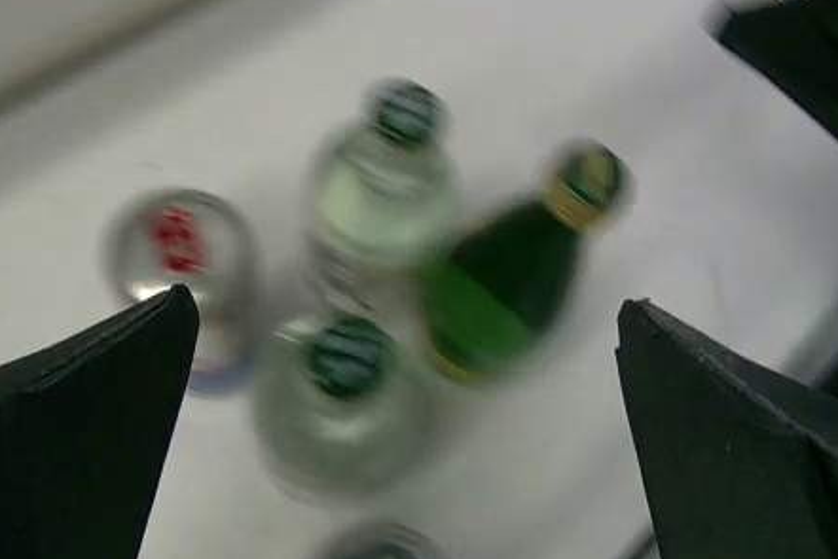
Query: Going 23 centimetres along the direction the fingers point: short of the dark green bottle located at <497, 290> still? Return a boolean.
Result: false
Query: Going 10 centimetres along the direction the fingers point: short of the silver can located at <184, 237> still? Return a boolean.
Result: false
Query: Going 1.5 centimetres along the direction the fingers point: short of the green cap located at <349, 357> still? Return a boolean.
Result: true
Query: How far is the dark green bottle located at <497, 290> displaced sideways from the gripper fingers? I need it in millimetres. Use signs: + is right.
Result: +31
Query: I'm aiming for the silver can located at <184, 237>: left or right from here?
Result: left
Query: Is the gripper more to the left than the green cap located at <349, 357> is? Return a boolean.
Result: false
